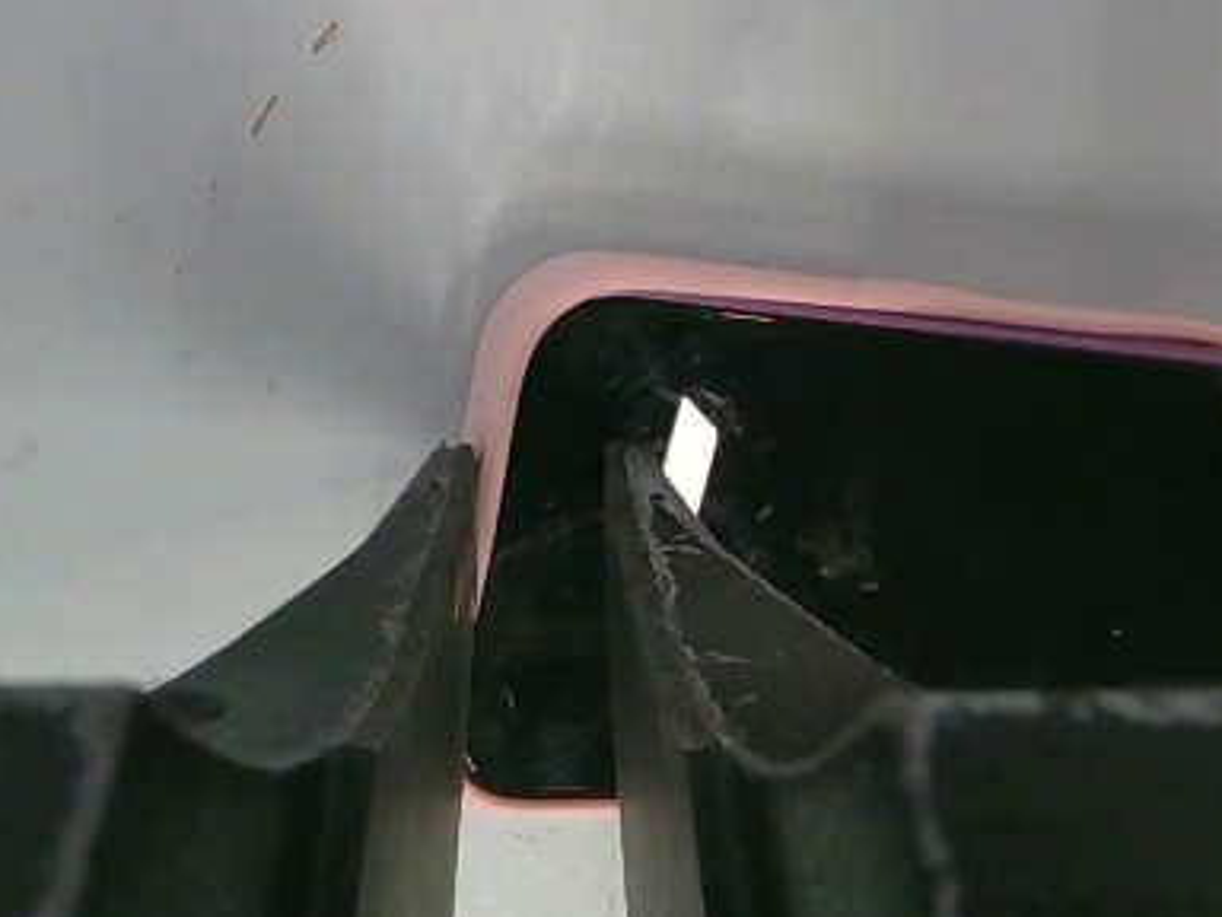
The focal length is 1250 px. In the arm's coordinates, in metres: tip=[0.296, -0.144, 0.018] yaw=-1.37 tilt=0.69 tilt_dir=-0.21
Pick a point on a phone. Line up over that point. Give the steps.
Phone: pixel (1045, 498)
Spot straight below the gripper: (536, 464)
Error right in the image: about 0.073 m
Error up in the image: about -0.014 m
Image right, in the arm's axes = (cos(yaw), sin(yaw)) = (cos(-1.37), sin(-1.37)) = (0.199, -0.980)
Image up, in the arm's axes = (-sin(yaw), cos(yaw)) = (0.980, 0.199)
Move = error right * image right + error up * image up = 0.073 * (0.199, -0.980) + (-0.014) * (0.980, 0.199) = (0.001, -0.074) m
Target = tip + move = (0.296, -0.144) + (0.001, -0.074) = (0.297, -0.218) m
Distance to move = sqrt(0.001^2 + (-0.074)^2) = 0.074 m
Lined up before the move (within 0.02 m)? 0.074 >= 0.02, so no
